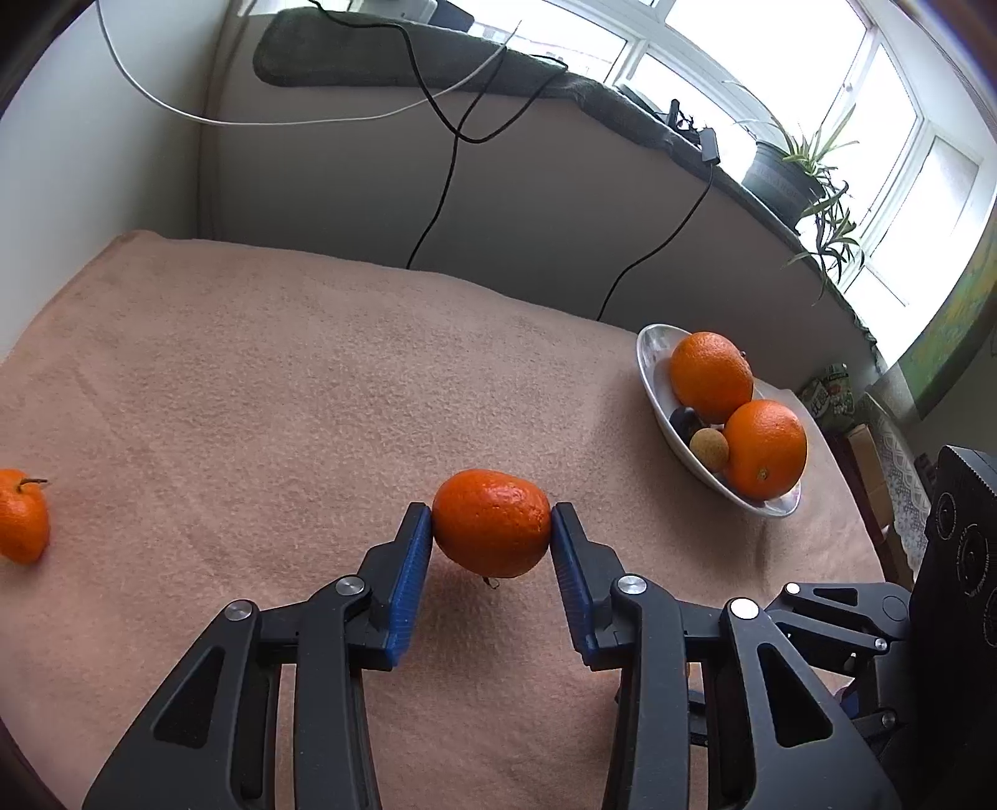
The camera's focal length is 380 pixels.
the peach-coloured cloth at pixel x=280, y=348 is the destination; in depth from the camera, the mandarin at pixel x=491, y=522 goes farther
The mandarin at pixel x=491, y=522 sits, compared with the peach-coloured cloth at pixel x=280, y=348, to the right in the photo.
